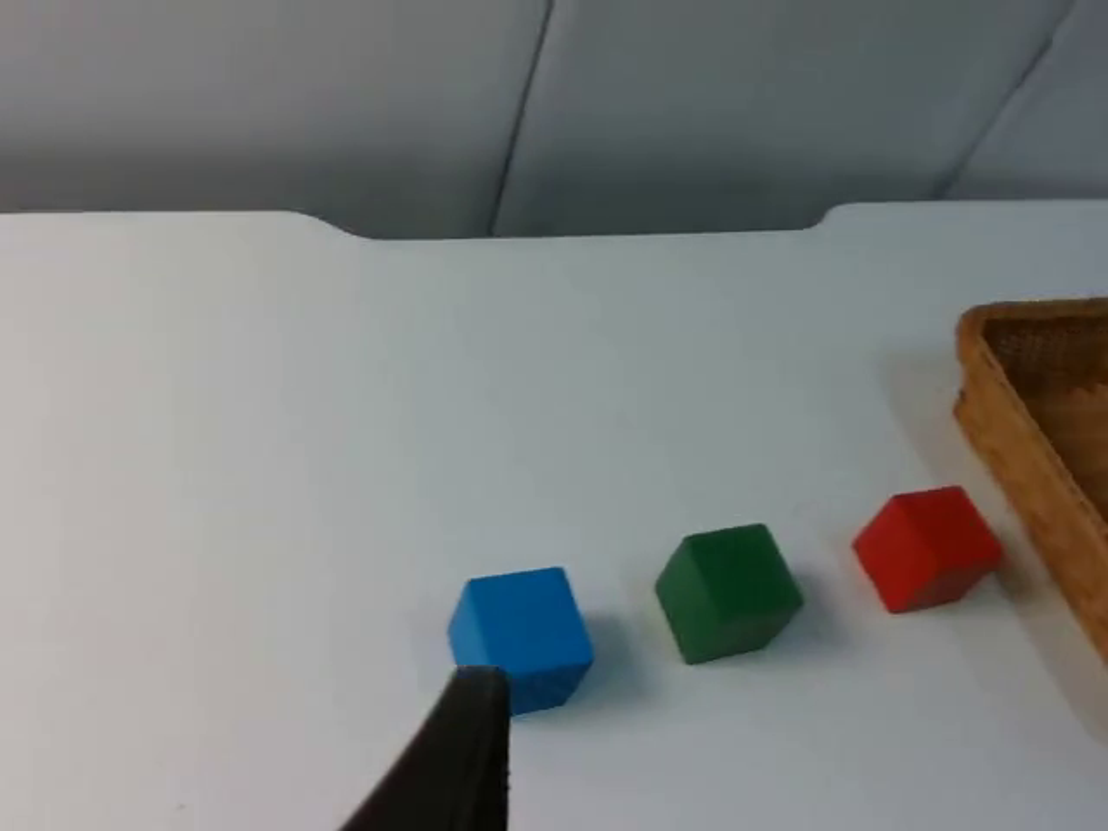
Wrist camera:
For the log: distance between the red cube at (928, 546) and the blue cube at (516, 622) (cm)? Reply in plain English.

About 23.6 cm apart.

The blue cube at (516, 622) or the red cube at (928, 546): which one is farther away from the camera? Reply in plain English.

It's the red cube.

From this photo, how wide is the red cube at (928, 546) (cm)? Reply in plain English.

6.8 cm or so.

